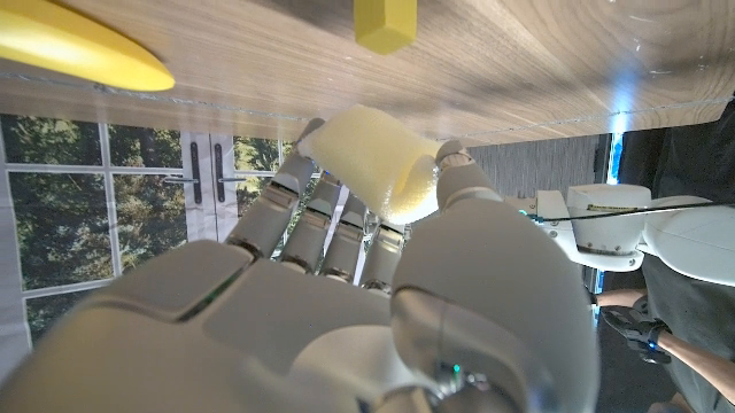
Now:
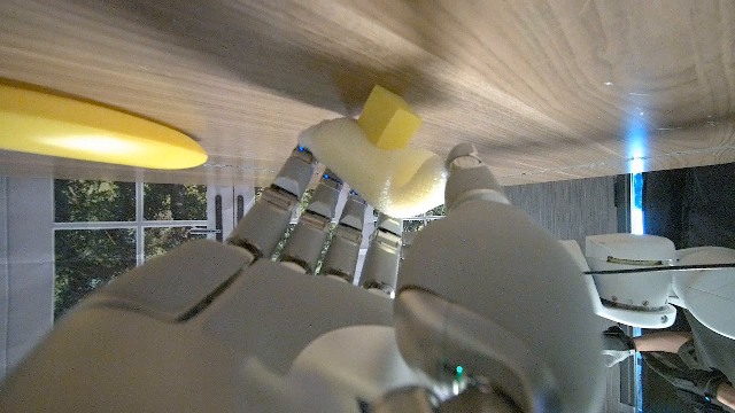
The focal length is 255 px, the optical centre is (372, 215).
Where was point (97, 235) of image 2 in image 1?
[59, 179]
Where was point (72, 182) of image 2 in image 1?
[22, 119]
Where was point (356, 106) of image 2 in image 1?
[341, 16]
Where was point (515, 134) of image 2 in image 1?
[508, 72]
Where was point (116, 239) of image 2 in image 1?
[82, 184]
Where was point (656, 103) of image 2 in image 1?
[654, 34]
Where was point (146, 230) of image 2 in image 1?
[115, 176]
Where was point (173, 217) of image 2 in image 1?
[145, 164]
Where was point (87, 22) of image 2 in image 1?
out of view
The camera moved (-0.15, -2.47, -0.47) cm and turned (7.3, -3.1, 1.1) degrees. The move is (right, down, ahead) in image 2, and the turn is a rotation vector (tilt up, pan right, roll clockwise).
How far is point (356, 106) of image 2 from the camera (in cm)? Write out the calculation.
Match in image 1: (341, 16)
Lens distortion: small, but non-square pixels can throw off triangulation
Depth by eye ~ 19.2 cm
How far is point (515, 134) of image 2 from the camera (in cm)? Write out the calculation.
Match in image 1: (508, 72)
Lens distortion: small, but non-square pixels can throw off triangulation
Depth by eye ~ 27.6 cm
